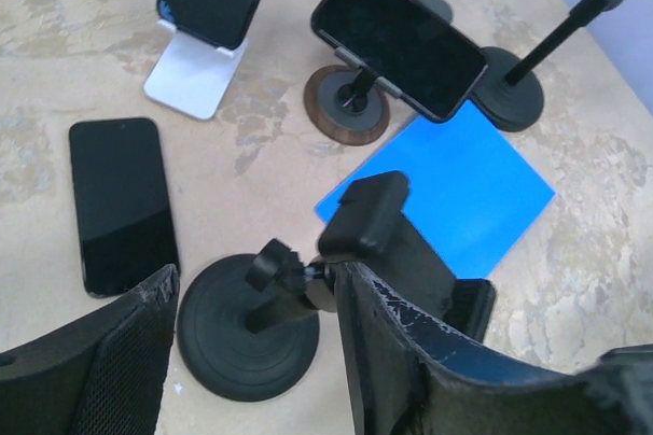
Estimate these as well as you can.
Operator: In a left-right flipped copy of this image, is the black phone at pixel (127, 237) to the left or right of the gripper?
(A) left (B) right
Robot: (B)
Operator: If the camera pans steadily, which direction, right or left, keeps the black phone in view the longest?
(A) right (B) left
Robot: (B)
